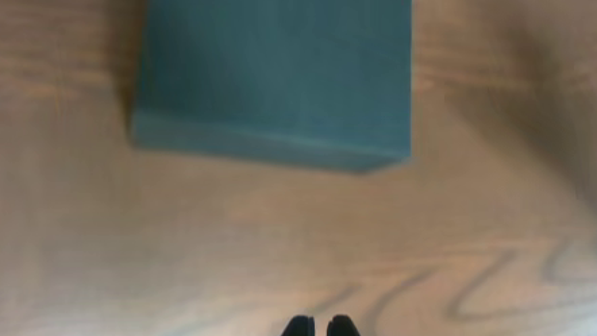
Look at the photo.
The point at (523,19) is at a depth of 532mm.
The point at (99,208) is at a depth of 329mm.
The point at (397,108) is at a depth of 340mm.
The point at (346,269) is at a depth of 390mm.
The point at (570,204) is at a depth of 508mm.
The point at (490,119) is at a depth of 485mm.
